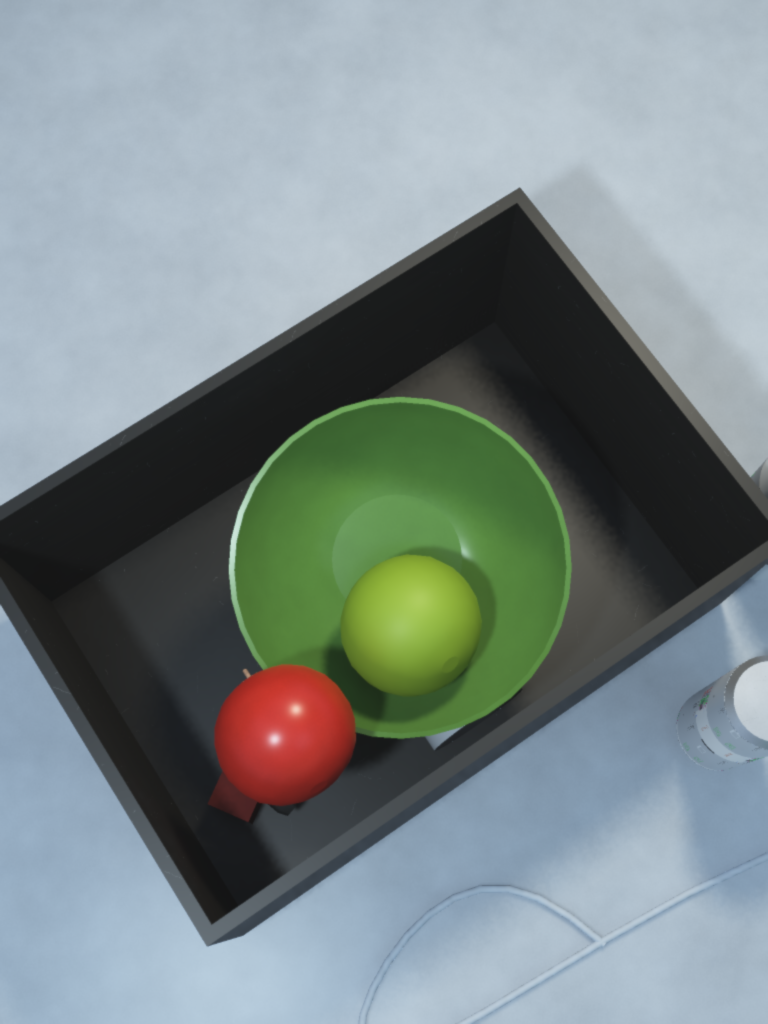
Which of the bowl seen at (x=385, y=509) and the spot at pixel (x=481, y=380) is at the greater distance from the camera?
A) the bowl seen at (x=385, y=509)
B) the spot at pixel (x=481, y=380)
B
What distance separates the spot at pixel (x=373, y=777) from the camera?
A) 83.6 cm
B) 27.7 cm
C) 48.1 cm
A
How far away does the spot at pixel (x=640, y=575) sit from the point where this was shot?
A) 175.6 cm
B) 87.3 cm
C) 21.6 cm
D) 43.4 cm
B
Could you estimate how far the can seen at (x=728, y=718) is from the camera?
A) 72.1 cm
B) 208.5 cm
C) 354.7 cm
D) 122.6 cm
A
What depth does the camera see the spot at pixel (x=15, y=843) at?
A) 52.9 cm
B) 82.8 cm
B
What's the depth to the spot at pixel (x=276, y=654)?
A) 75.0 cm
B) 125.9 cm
A
